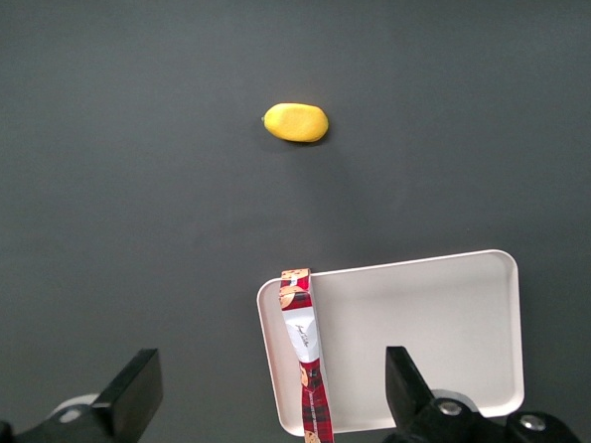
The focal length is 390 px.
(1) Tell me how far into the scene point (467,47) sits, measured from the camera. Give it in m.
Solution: 0.509 meters
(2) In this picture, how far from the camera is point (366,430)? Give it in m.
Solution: 0.618 meters
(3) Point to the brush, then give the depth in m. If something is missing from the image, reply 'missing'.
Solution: missing
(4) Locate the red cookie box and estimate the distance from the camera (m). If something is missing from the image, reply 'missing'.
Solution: (306,369), 0.496 meters
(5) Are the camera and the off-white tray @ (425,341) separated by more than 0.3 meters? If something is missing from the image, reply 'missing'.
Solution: yes
